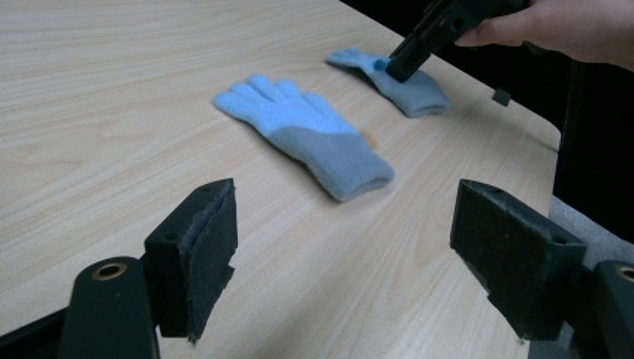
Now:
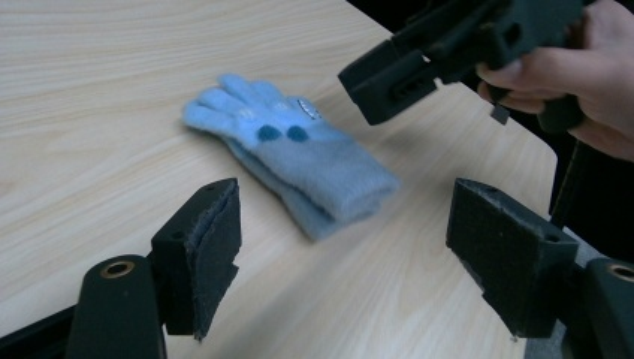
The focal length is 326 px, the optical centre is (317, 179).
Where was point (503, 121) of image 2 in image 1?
[504, 103]
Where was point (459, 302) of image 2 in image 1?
hidden
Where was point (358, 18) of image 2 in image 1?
[359, 19]
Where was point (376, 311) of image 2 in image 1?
[396, 260]
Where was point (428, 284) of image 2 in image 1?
[442, 240]
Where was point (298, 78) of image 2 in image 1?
[309, 72]
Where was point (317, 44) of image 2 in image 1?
[323, 43]
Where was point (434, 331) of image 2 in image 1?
[451, 277]
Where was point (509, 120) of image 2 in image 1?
[510, 102]
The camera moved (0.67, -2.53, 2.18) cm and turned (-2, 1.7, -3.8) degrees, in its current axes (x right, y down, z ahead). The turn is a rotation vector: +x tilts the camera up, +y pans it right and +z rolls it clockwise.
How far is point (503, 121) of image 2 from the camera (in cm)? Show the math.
In image 1: (504, 103)
Lens distortion: small
With the camera's turn undone = (504, 103) rotated by (2, -1.7, 3.8) degrees = (498, 104)
Disparity in y = 104 - 121 = -17 px
Pixels from centre = 104 - 179 = -75 px
Depth = (focal length * move down - pixels from centre * move ahead) / disparity = (326 * (-2.53) - (-75) * 2.18) / (-17) = (-824.78 - (-163.5)) / (-17) = -661.28 / (-17) = 38.9 cm
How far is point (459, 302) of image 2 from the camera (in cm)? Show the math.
In image 1: hidden, so can't triangulate
Estimated depth ~ 18.9 cm
